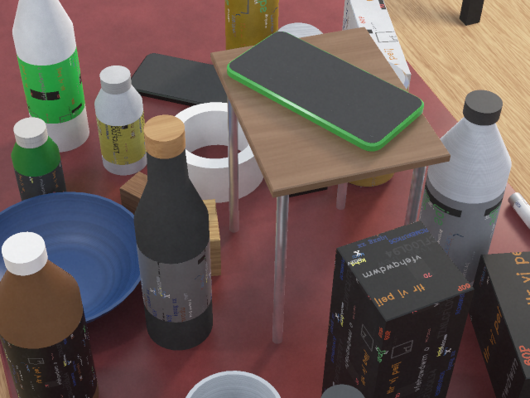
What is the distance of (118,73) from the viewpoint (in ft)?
3.029

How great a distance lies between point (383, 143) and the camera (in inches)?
27.84

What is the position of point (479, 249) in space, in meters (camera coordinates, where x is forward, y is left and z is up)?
(0.835, -0.192, -0.046)

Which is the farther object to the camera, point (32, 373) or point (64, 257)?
point (64, 257)

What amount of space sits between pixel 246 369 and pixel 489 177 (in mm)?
265

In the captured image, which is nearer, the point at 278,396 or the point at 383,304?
the point at 383,304

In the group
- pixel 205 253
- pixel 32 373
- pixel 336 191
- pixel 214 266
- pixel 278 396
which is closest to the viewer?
pixel 278 396

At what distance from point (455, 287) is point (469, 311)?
0.756ft

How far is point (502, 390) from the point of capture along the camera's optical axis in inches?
30.57

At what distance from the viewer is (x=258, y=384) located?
679 millimetres

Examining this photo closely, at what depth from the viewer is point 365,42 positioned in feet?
2.655

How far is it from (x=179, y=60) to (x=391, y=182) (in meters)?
0.308

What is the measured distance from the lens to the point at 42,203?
0.904 metres

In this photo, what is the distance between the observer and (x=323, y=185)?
27.09 inches

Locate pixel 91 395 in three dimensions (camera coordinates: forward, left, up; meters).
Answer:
(0.768, 0.143, -0.162)

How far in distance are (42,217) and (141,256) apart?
190mm

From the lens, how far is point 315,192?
97.0 centimetres
